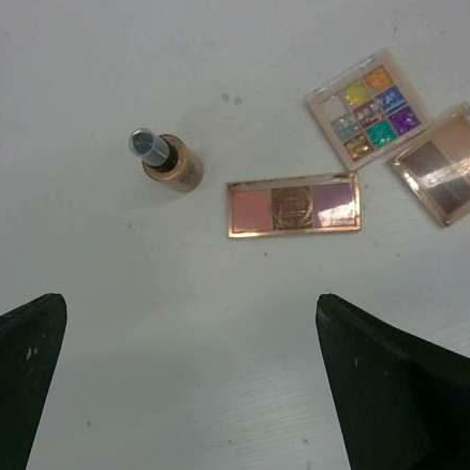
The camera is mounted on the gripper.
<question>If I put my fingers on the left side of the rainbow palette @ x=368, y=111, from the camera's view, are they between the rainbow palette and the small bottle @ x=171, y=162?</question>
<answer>yes</answer>
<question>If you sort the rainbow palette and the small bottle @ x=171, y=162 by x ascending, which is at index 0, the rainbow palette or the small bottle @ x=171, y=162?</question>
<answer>the small bottle</answer>
